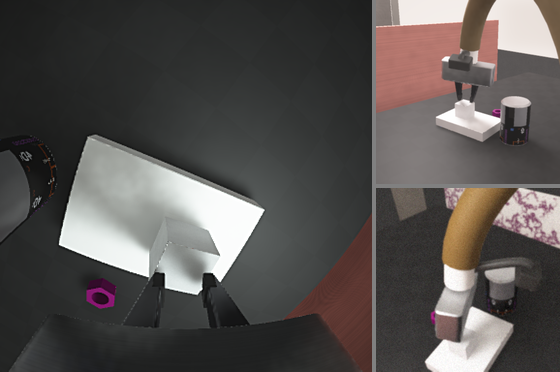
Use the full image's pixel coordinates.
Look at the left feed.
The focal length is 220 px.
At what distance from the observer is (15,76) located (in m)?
0.151

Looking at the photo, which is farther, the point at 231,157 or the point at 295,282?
the point at 295,282

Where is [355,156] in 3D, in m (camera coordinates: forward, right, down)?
(0.227, 0.218, -0.038)

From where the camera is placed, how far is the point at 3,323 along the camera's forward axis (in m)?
0.236

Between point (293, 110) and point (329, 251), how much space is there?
209mm

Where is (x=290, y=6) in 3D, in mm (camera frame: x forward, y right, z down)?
(164, 113, -192)

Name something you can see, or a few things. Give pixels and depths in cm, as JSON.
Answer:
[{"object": "nut", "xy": [100, 297], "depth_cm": 22.7}, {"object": "box", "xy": [139, 205], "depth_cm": 18.0}, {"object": "block", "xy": [183, 255], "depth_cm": 15.1}]

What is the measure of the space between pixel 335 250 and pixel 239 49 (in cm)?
29.6

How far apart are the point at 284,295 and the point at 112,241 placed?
0.841ft

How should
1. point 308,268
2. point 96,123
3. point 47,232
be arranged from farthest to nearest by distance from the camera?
point 308,268
point 47,232
point 96,123

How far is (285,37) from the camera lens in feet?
0.575

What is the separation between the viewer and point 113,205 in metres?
0.177

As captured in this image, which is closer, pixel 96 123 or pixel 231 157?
pixel 96 123

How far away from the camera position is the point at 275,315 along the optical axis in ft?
0.955

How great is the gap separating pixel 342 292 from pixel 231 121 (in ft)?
1.704

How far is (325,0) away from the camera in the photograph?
163mm

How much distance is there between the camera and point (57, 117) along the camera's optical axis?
172 millimetres

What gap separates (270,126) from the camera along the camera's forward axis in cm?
20.1
